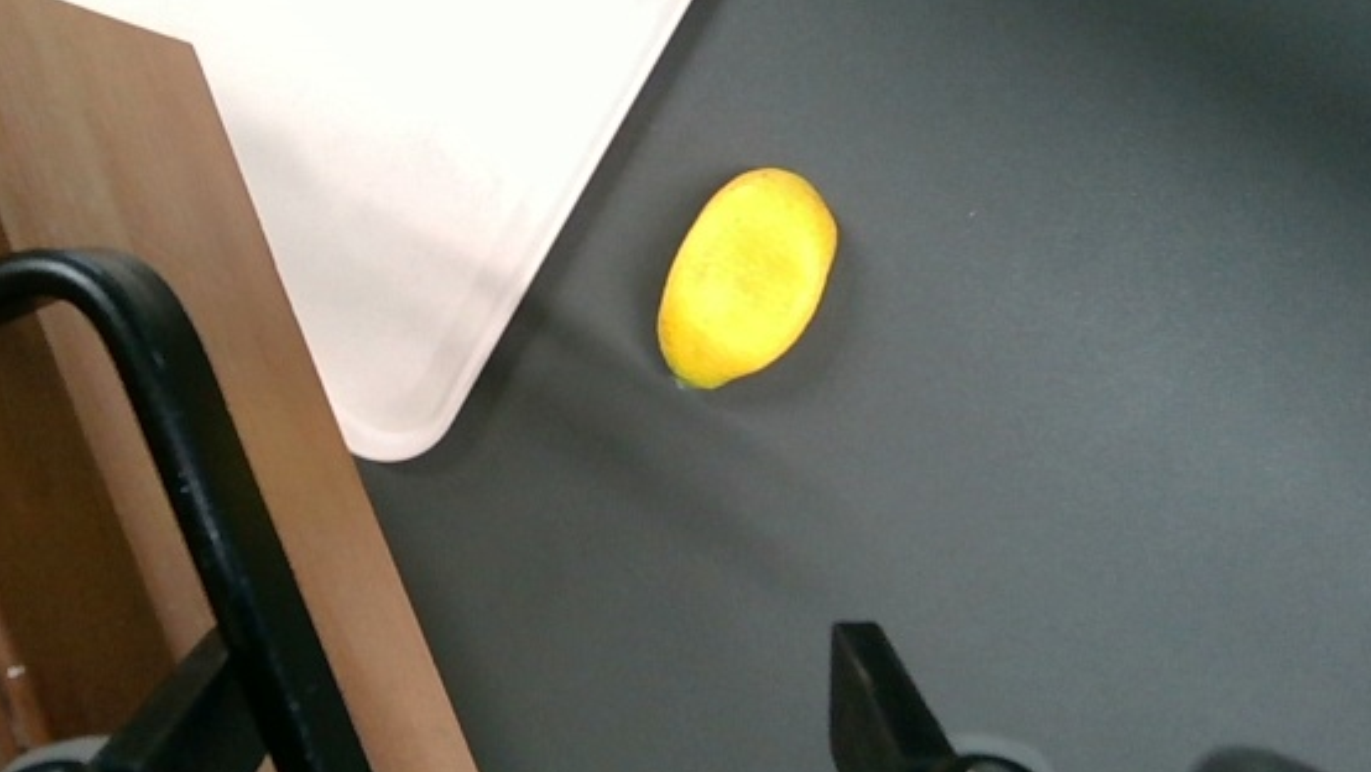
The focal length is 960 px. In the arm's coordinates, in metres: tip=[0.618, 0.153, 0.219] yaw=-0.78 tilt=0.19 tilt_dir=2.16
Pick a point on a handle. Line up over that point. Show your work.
Handle: pixel (196, 461)
Going straight down, the gripper lands at: (688, 389)
Gap right in the picture: about -0.040 m
Gap up in the picture: about 0.036 m (measured parallel to the ground, though from here the point appears below the landing spot)
Picture right, in the arm's axes = (cos(yaw), sin(yaw)) = (cos(-0.78), sin(-0.78)) = (0.711, -0.703)
Picture up, in the arm's axes = (-sin(yaw), cos(yaw)) = (0.703, 0.711)
Move = gap right * picture right + gap up * picture up = -0.040 * (0.711, -0.703) + 0.036 * (0.703, 0.711) = (-0.003, 0.054) m
Target = tip + move = (0.618, 0.153) + (-0.003, 0.054) = (0.615, 0.207) m
Distance to move = sqrt((-0.003)^2 + 0.054^2) = 0.054 m
Lined up already (within 0.02 m)? 0.054 >= 0.02, so no
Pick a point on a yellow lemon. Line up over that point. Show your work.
Yellow lemon: pixel (748, 280)
Going straight down, the gripper lands at: (688, 389)
Gap right in the picture: about 0.026 m
Gap up in the picture: about 0.047 m
Picture right, in the arm's axes = (cos(yaw), sin(yaw)) = (cos(-0.78), sin(-0.78)) = (0.711, -0.703)
Picture up, in the arm's axes = (-sin(yaw), cos(yaw)) = (0.703, 0.711)
Move = gap right * picture right + gap up * picture up = 0.026 * (0.711, -0.703) + 0.047 * (0.703, 0.711) = (0.052, 0.015) m
Target = tip + move = (0.618, 0.153) + (0.052, 0.015) = (0.670, 0.168) m
Distance to move = sqrt(0.052^2 + 0.015^2) = 0.054 m
Lined up already (within 0.02 m)? 0.054 >= 0.02, so no
